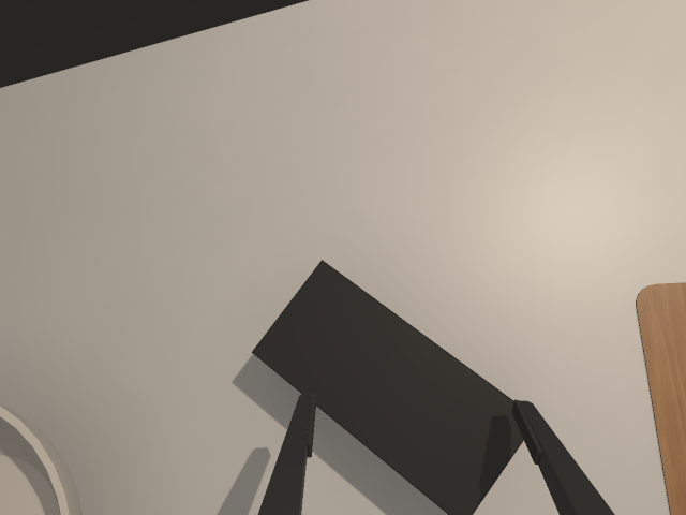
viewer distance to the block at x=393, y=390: 18 cm
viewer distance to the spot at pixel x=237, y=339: 22 cm
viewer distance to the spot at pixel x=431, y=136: 22 cm
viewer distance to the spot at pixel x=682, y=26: 22 cm
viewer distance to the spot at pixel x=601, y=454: 19 cm
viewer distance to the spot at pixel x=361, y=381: 18 cm
